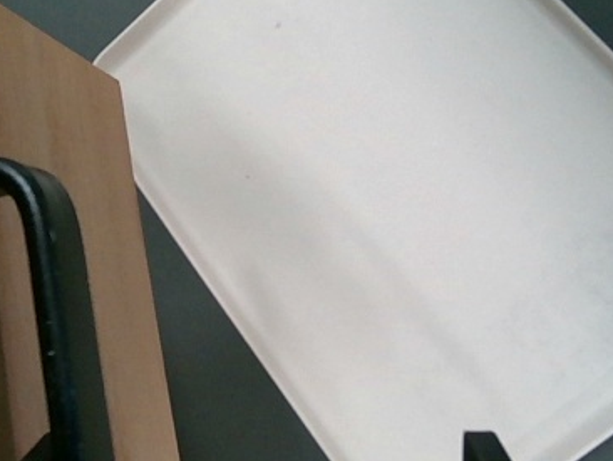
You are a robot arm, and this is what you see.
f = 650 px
range to pixel <432, 403>:
37.4 cm.
depth to pixel <437, 141>:
38.7 cm.
camera-to-pixel <210, 19> distance:
43.4 cm.
depth reading for pixel <407, 275>:
38.5 cm.
distance pixel <432, 403> to pixel <437, 141>:
15.4 cm.
Distance (pixel <210, 19>, pixel <407, 275>):
21.6 cm.
